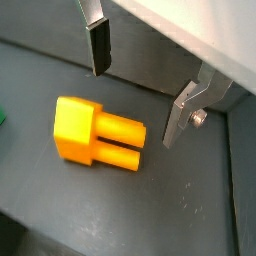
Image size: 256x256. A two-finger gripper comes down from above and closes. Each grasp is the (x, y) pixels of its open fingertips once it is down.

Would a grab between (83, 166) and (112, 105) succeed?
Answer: Yes

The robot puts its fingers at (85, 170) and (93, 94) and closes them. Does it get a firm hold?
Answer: Yes

